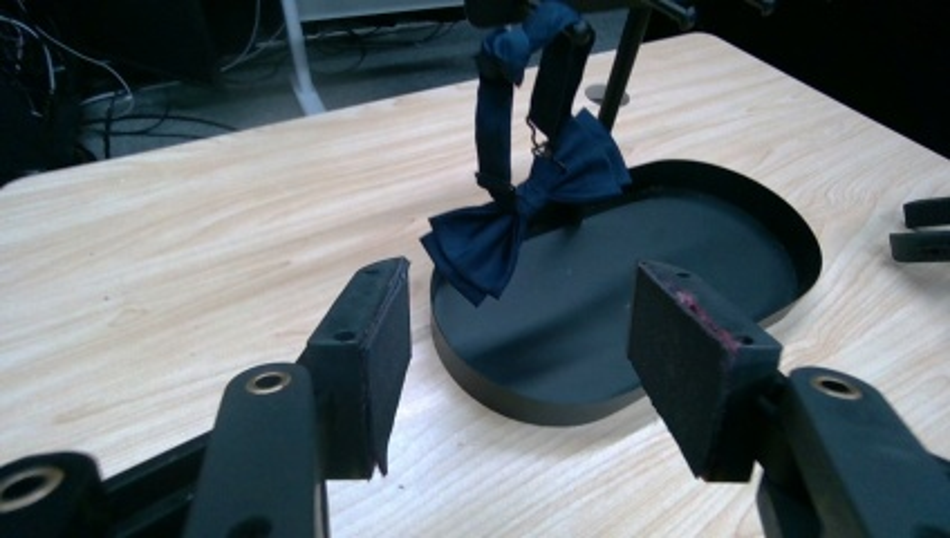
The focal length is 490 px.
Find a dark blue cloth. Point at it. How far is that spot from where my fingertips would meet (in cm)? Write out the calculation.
Where the fingertips would meet: at (516, 301), depth ≈ 11.4 cm
Dark blue cloth: at (473, 240), depth ≈ 25.7 cm
Ahead = object depth - fingertip depth = 25.7 - 11.4 = 14.3 cm
Right of the fingertips ≈ -1.0 cm
Down from the fingertips ≈ -2.3 cm
Total distance = √(ahead² + right² + down²) = √(14.3² + (-1.0)² + (-2.3)²) = 14.5 cm
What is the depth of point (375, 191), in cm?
39.9
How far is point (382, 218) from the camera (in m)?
0.379
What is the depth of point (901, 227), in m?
0.414
